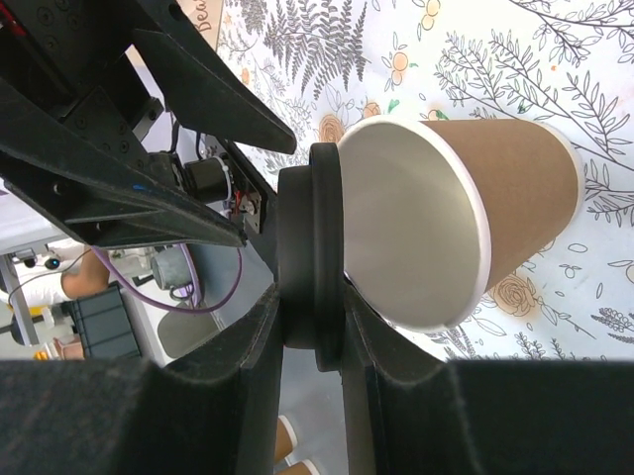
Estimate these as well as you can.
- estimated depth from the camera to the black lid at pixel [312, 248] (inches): 4.7
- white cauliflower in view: False
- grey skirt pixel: Can't see any grey skirt
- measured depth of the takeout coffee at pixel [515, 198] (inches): 5.3
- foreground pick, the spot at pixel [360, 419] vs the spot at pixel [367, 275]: spot at pixel [360, 419]
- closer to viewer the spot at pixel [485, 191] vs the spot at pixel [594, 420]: spot at pixel [594, 420]
